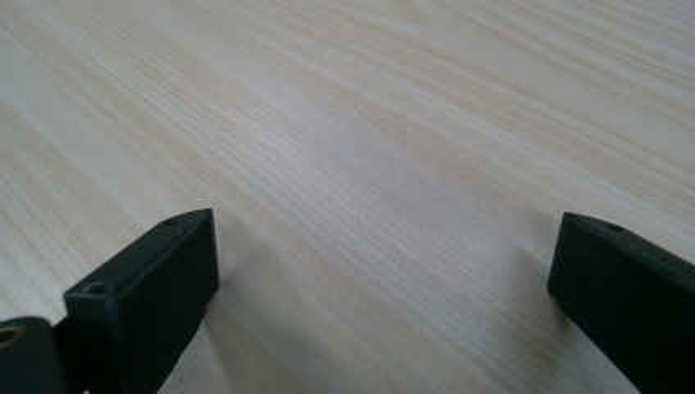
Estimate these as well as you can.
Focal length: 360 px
The real-world distance between the spot at pixel column 69, row 66 and the spot at pixel column 646, row 350 is approximately 20 cm.
Measured point to point, the spot at pixel column 236, row 322 and the spot at pixel column 371, row 40 are 12 cm apart.
Relative to the camera, the spot at pixel column 371, row 40 is deeper than the spot at pixel column 646, row 350 by 8 cm.
The picture puts the spot at pixel column 340, row 92 at a depth of 13 cm.
The distance of the spot at pixel column 474, row 296 from the spot at pixel column 340, row 92 is about 8 cm.
From the viewpoint of this photo, the spot at pixel column 128, row 153 is 12 cm away.
In camera coordinates, the spot at pixel column 69, row 66 has a depth of 14 cm.
The range from the camera to the spot at pixel column 474, row 296 is 10 cm.
